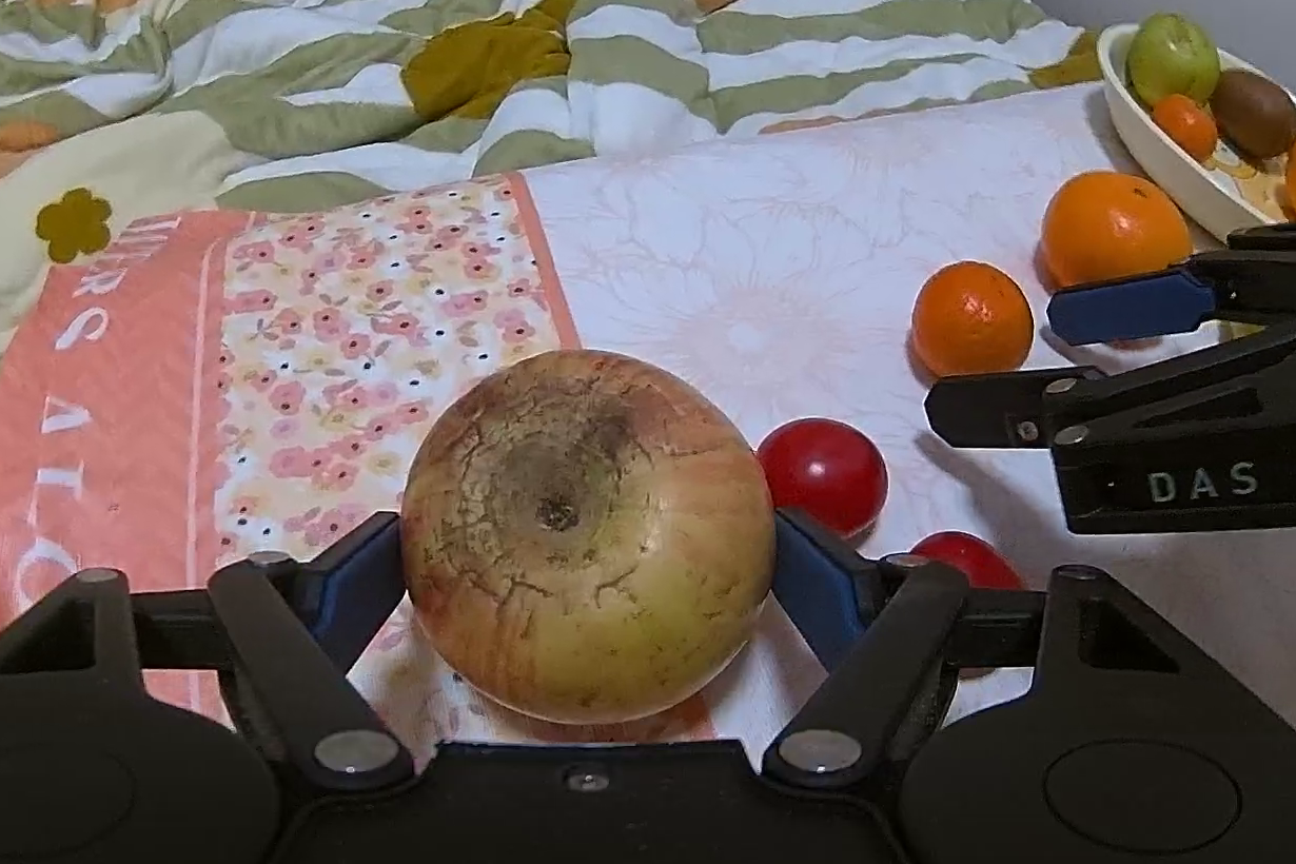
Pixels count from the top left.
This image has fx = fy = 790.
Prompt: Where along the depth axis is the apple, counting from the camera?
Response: 123 mm.

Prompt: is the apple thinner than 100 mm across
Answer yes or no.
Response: Yes.

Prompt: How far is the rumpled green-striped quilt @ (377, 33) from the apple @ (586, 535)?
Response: 687 mm.

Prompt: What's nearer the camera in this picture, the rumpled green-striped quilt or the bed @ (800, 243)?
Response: The bed.

